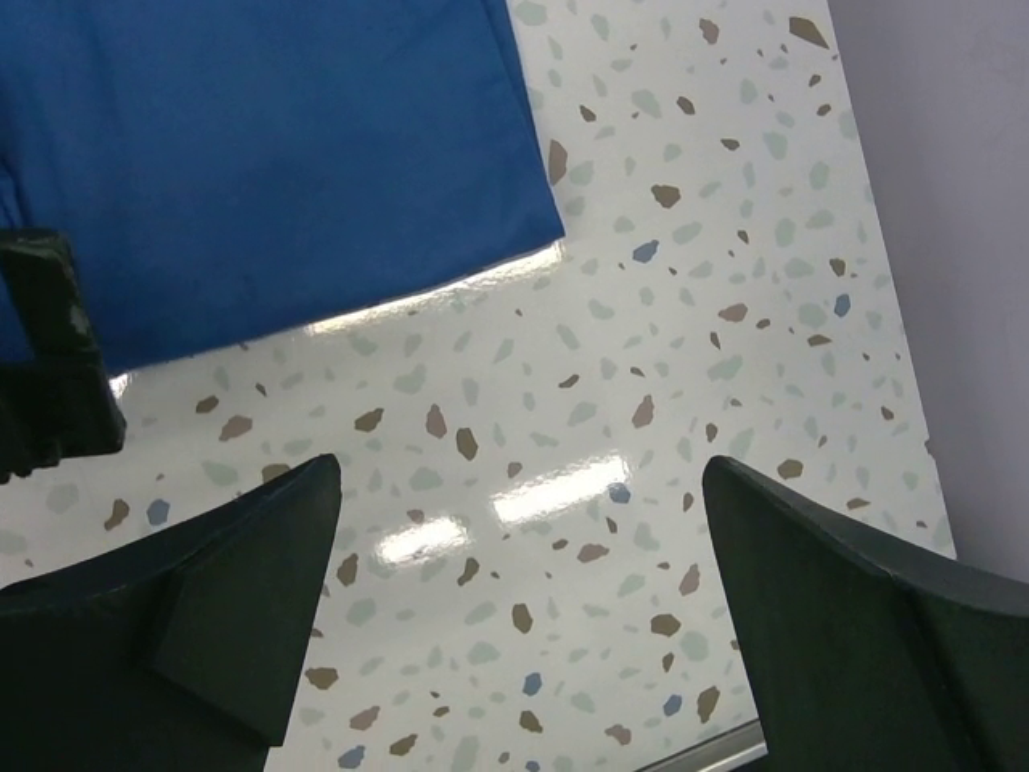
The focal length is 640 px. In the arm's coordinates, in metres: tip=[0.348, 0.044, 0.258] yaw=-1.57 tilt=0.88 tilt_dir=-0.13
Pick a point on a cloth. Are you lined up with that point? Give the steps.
Cloth: at (254, 168)
Going straight down, the gripper lands at: (464, 421)
Gap right in the image ≈ -0.120 m
Gap up in the image ≈ 0.146 m
Image right, in the arm's axes = (cos(yaw), sin(yaw)) = (cos(-1.57), sin(-1.57)) = (0.001, -1.000)
Image up, in the arm's axes = (-sin(yaw), cos(yaw)) = (1.000, 0.001)
Move = gap right × image right + gap up × image up = -0.120 × (0.001, -1.000) + 0.146 × (1.000, 0.001) = (0.146, 0.120) m
New position = tip + move = (0.348, 0.044) + (0.146, 0.120) = (0.494, 0.164) m
Distance to move = √(0.146² + 0.120²) = 0.189 m
Lined up (within 0.02 m)? 0.189 ≥ 0.02, so no
